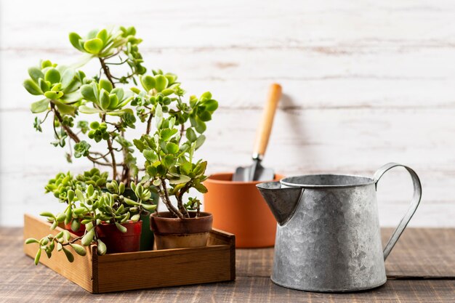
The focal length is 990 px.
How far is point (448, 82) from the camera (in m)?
1.947
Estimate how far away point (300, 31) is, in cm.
196.1
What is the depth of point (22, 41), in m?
2.032
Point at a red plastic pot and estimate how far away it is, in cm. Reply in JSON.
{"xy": [120, 237], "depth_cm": 140.7}
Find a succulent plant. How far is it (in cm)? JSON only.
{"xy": [113, 136], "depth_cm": 147.7}
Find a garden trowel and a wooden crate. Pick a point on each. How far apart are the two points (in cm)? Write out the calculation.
Garden trowel: at (262, 142), depth ≈ 184.8 cm
Wooden crate: at (139, 264), depth ≈ 140.0 cm
Gap in the image plane ≈ 25.8 cm
Depth gap = 184.8 − 140.0 = 44.8 cm
Distance = √(gap in the image plane² + depth gap²) = √(25.8² + 44.8²) = 51.7 cm
